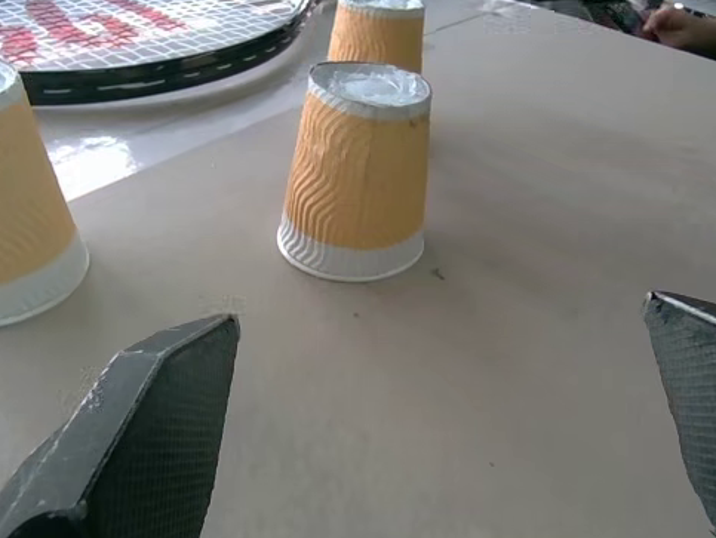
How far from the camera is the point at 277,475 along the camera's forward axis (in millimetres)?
188

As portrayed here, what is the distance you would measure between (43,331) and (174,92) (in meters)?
0.239

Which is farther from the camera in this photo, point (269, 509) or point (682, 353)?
point (269, 509)

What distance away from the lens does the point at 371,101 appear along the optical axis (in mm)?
238

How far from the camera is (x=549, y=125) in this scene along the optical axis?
1.477ft

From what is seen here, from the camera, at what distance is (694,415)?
8.2cm

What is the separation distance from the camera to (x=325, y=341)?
0.241 meters

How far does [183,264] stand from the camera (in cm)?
27.2

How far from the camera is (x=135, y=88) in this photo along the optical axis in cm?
38.4

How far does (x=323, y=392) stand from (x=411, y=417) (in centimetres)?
3.4

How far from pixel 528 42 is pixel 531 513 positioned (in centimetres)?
54.9

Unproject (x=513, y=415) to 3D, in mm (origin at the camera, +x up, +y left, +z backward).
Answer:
(-56, -59, -217)

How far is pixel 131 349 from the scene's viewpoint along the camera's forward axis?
0.078 meters

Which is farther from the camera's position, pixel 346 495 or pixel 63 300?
pixel 63 300

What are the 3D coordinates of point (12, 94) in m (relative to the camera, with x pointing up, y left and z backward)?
(0.060, 0.118, -0.208)

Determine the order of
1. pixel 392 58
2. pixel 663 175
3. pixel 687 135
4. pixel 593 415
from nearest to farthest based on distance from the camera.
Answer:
pixel 593 415, pixel 392 58, pixel 663 175, pixel 687 135

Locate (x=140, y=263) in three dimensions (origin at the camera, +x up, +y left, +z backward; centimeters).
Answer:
(0.2, 9.8, -26.9)

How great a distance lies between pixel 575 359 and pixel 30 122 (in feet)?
0.758

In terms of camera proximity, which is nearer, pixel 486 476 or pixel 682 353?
pixel 682 353

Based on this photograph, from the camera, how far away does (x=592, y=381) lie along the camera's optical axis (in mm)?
235

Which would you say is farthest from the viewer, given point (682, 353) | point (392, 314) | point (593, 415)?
point (392, 314)

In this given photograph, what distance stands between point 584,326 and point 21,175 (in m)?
0.236

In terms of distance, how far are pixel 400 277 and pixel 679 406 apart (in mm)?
197
